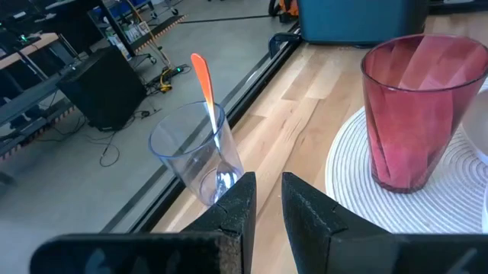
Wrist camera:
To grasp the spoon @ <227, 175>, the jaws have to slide left.
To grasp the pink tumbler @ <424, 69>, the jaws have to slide right.
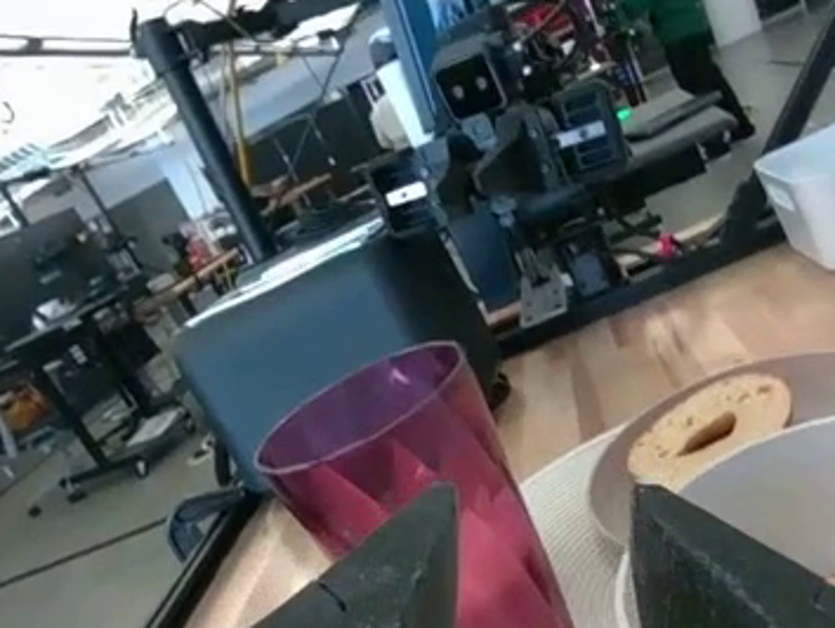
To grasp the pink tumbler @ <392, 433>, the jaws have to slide left.
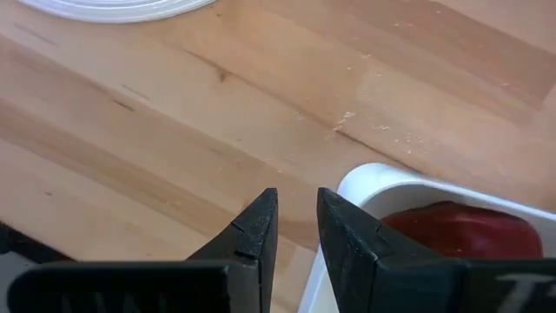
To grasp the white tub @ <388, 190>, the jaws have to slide right.
